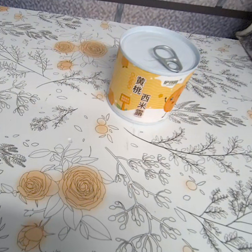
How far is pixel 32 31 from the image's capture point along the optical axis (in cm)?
32.1

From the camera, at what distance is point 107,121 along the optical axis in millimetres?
242

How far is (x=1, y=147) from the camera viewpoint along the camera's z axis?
0.606ft

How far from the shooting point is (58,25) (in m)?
0.347

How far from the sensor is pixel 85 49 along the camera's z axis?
1.046 ft

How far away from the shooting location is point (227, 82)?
340 mm

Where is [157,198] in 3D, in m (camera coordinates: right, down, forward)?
(0.024, 0.058, 0.201)

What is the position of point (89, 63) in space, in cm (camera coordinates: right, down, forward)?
(-5.0, -7.8, 29.9)

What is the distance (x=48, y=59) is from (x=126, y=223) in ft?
0.701

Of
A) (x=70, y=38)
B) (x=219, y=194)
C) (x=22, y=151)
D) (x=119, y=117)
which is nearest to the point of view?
(x=22, y=151)

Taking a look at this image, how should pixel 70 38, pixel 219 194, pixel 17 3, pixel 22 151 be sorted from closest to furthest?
pixel 22 151 → pixel 219 194 → pixel 70 38 → pixel 17 3

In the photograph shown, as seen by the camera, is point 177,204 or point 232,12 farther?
point 232,12

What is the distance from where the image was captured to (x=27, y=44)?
0.973 ft

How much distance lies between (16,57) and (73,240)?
0.748 ft

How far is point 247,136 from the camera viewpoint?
0.281 meters

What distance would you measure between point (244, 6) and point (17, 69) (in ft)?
1.190

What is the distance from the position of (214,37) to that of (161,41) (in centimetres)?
20.5

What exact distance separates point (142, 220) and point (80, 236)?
0.052 m

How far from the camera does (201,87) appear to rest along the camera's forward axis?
12.55 inches

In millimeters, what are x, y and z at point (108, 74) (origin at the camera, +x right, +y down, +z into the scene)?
(-25, -61, 293)

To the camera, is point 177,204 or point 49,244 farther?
point 177,204

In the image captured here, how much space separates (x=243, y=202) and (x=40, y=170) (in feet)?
0.581

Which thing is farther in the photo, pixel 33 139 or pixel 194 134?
pixel 194 134
